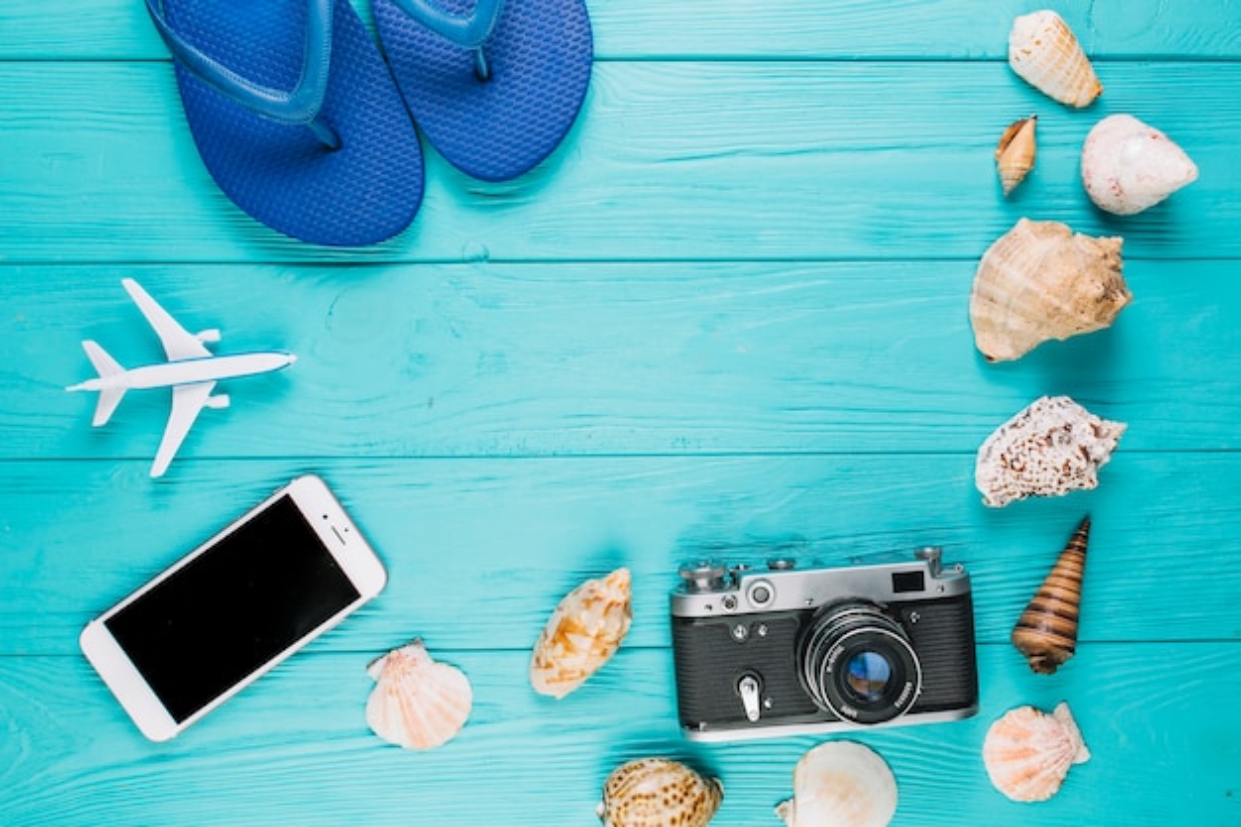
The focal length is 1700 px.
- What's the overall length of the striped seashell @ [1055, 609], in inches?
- close to 2.8 inches
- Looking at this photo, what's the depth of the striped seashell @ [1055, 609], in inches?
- The striped seashell @ [1055, 609] sits about 29.7 inches away.
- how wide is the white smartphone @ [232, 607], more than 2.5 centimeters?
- yes
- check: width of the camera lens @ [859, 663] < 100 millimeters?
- yes
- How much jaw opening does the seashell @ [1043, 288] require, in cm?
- Close to 7.0 centimeters.
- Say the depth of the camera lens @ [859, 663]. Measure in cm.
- Maybe 71.0 centimeters.
